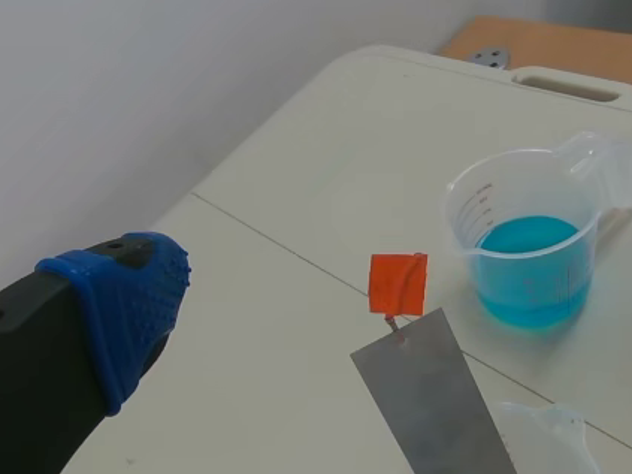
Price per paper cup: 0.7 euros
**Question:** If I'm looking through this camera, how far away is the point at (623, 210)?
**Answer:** About 404 millimetres.

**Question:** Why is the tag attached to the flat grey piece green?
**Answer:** The tag isn't green; it's orange-red.

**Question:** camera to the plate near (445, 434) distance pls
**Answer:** About 263 millimetres.

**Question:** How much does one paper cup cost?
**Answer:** 0.7 euros

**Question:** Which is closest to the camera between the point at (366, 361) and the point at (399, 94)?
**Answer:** The point at (366, 361).

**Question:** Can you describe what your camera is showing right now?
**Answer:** I see a pale folding-style table with a clear plastic measuring cup on the right and a flat grey piece with an orange-red tag near the middle. Part of a dark gripper finger with a blue covering comes in from the left, and another clear plastic item is partly visible at the bottom right.

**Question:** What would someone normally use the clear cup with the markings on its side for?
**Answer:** Measuring liquids

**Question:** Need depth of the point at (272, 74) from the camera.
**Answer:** About 810 millimetres.

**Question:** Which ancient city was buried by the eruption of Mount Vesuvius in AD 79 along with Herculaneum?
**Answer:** Pompeii was buried by that eruption.

